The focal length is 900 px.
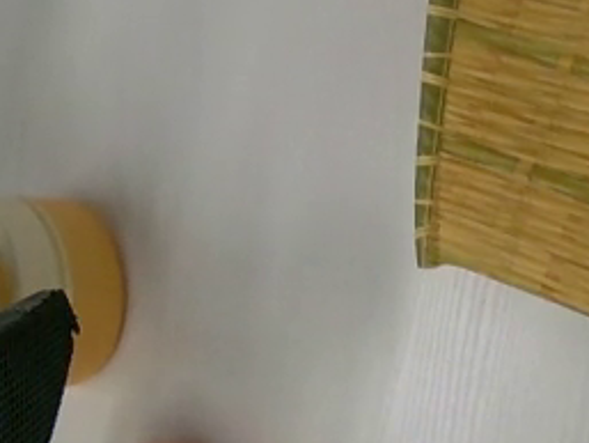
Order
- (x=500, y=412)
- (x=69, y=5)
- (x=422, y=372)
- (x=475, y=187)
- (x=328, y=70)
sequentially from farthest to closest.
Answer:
(x=69, y=5), (x=328, y=70), (x=422, y=372), (x=500, y=412), (x=475, y=187)

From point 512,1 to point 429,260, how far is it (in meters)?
0.106

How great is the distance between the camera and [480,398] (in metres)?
0.372

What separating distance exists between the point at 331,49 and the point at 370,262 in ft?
0.338

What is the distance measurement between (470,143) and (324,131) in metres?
0.101

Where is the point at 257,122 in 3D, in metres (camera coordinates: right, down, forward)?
(-0.018, -0.051, 0.460)

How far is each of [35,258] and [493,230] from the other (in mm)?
274

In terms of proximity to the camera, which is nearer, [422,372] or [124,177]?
[422,372]

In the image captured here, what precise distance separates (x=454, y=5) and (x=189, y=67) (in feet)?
0.638

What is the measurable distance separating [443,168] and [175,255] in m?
0.203

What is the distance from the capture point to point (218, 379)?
1.580 ft

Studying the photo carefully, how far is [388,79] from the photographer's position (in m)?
0.403

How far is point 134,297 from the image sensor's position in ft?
1.740

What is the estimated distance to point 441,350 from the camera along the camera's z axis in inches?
15.17

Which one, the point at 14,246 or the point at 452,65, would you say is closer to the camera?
the point at 452,65

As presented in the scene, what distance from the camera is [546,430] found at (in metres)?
0.352

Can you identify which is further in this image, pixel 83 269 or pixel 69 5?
pixel 69 5

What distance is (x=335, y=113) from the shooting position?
1.393 ft

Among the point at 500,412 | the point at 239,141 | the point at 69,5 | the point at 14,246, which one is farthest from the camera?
the point at 69,5

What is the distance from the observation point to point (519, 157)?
0.336m

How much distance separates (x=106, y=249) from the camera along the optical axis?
0.533 meters

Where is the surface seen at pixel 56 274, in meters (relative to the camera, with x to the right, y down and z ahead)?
(-0.129, 0.028, 0.503)

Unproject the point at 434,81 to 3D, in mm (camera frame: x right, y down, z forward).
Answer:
(55, -55, 347)
